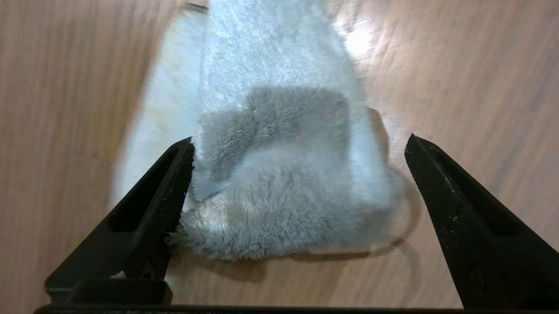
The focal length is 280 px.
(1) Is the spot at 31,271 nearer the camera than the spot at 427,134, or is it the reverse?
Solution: spot at 427,134
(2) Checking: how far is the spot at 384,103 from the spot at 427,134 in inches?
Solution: 1.4
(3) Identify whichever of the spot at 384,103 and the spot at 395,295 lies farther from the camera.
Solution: spot at 395,295
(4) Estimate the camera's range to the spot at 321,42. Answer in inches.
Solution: 6.8
